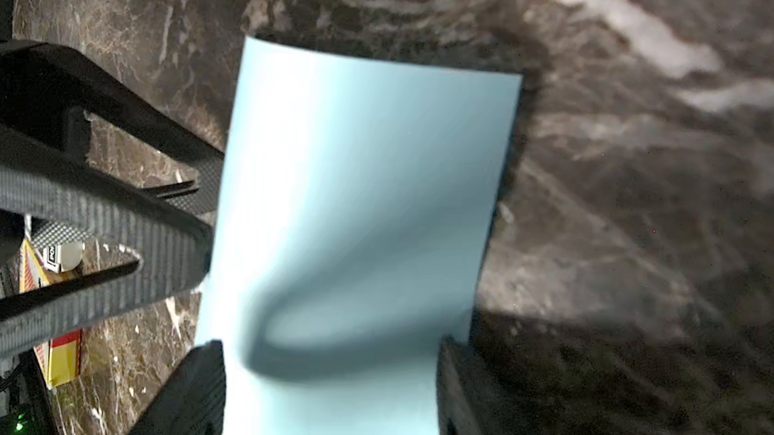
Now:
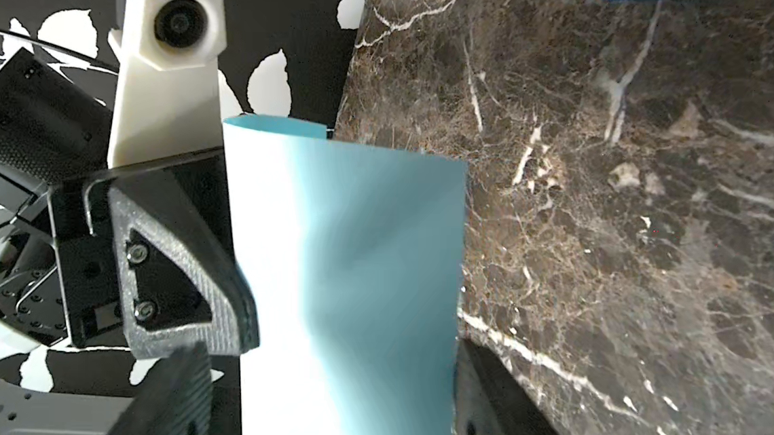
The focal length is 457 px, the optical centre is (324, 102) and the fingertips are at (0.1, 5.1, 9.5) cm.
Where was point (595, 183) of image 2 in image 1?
[229, 35]
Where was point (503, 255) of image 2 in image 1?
[158, 161]
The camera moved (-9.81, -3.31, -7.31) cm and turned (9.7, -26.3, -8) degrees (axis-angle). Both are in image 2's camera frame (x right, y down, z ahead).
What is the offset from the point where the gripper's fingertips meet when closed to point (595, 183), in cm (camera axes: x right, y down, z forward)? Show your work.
In image 1: (229, 35)
Lens distortion: small
Without the rotation = (229, 35) rotated by (-9.7, 26.3, 8) degrees = (447, 116)
Disparity in x = 447 - 595 = -148 px
Pixels from centre = 447 - 324 = 123 px
Depth = (focal length * move right - pixels from centre * move ahead) / disparity = (457 * (-9.81) - 123 * (-7.31)) / (-148) = (-4483.17 - (-899.13)) / (-148) = -3584.04 / (-148) = 24.2 cm
Right of the camera: about 14.4 cm
Down from the camera: about 4.0 cm
Offset = (right, down, depth) - fingertips = (14.4, 4.0, 24.2) - (0.1, 5.1, 9.5) = (14.3, -1.1, 14.7) cm
Between the fingers? no
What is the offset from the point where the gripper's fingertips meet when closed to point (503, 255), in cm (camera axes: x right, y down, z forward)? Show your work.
In image 1: (158, 161)
Lens distortion: small
Without the rotation = (158, 161) rotated by (-9.7, 26.3, 8) degrees = (361, 228)
Disparity in x = 361 - 503 = -142 px
Pixels from centre = 361 - 324 = 37 px
Depth = (focal length * move right - pixels from centre * move ahead) / disparity = (457 * (-9.81) - 37 * (-7.31)) / (-142) = (-4483.17 - (-270.47)) / (-142) = -4212.7 / (-142) = 29.7 cm
Right of the camera: about 11.6 cm
Down from the camera: about 9.3 cm
Offset = (right, down, depth) - fingertips = (11.6, 9.3, 29.7) - (0.1, 5.1, 9.5) = (11.5, 4.2, 20.2) cm
Between the fingers? no
